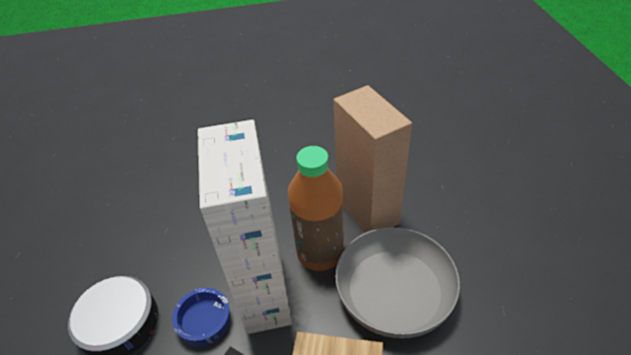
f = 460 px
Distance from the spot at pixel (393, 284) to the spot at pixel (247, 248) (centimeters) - 20.7cm
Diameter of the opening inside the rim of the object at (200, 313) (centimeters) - 5.1cm
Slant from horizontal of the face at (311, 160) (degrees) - 0°
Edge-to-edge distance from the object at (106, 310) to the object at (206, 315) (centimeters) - 2.1cm
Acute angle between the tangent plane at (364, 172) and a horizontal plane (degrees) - 90°
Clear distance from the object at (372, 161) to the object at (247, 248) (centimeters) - 10.6cm
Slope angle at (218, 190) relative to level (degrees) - 0°
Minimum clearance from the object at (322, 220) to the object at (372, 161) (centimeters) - 3.2cm
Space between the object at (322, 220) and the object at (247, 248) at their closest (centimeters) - 2.0cm
